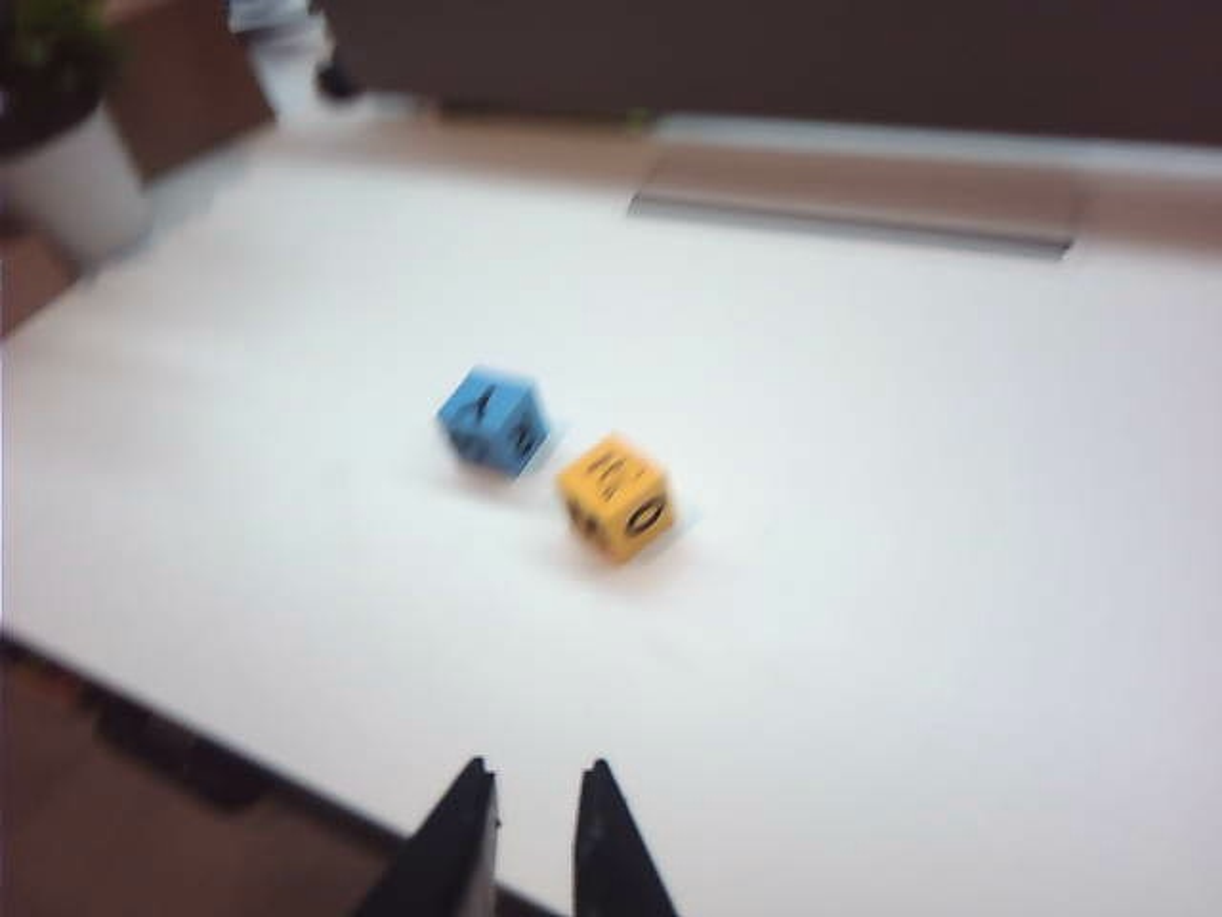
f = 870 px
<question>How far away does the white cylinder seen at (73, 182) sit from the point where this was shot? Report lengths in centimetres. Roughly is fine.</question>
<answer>Maybe 82 centimetres.</answer>
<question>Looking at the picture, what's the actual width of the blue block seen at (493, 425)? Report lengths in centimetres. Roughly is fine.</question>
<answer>7 centimetres</answer>
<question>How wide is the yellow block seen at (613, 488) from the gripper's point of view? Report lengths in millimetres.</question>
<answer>Roughly 65 millimetres.</answer>
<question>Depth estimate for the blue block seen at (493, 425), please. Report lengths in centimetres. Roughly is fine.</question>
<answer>Maybe 57 centimetres.</answer>
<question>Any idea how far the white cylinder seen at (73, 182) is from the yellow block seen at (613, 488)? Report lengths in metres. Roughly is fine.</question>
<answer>~0.66 metres</answer>
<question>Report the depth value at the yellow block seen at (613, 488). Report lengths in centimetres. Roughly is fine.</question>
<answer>Close to 51 centimetres.</answer>
